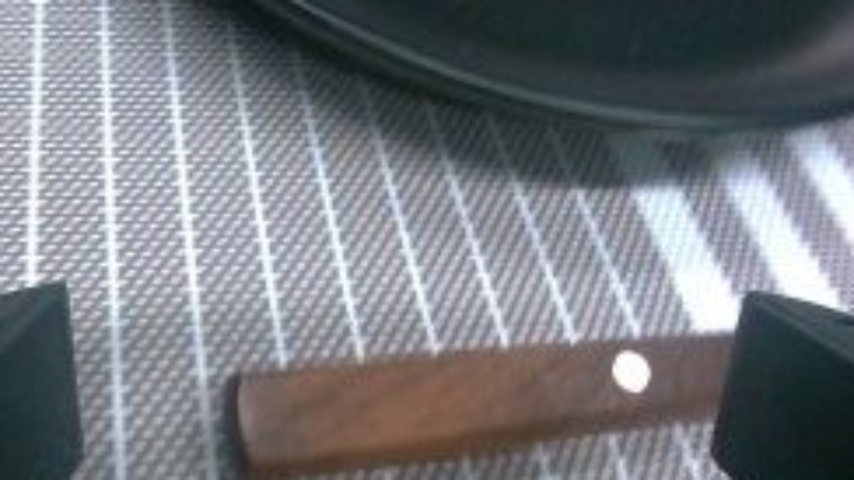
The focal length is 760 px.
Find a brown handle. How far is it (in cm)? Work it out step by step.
Pixel: (470, 401)
Opposite edges: (476, 350), (487, 451)
Size in pixels = √((487 - 476)² + (451 - 350)²) = 102 px
Real size ≈ 1.5 cm
Distance = focal length × real size / size in pixels = 760 × 1.5 / 102 = 11.2 cm
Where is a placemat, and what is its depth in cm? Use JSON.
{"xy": [78, 127], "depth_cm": 14.4}
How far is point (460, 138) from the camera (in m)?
0.158
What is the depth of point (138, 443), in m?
0.114
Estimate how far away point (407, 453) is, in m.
0.110
